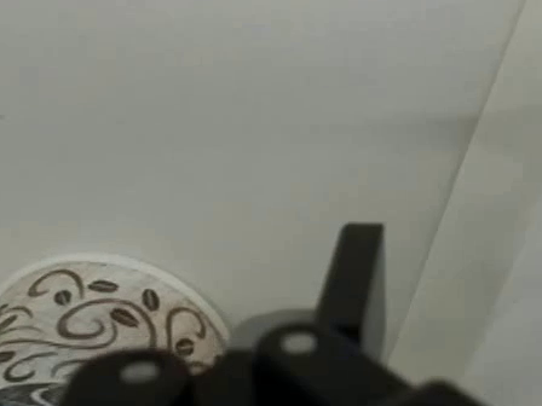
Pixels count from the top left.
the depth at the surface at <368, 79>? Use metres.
In camera coordinates, the surface at <368, 79> has a depth of 0.265 m.
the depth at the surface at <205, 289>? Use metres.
In camera coordinates, the surface at <205, 289> has a depth of 0.309 m.
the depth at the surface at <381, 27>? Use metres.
In camera coordinates, the surface at <381, 27> has a depth of 0.257 m.
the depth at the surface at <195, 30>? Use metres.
In camera coordinates, the surface at <195, 30> has a depth of 0.269 m.
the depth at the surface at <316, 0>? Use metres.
In camera coordinates, the surface at <316, 0> has a depth of 0.257 m.
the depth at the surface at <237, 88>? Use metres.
In camera coordinates, the surface at <237, 88> has a depth of 0.275 m.
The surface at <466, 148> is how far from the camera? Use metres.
The photo places the surface at <466, 148> at a depth of 0.269 m.
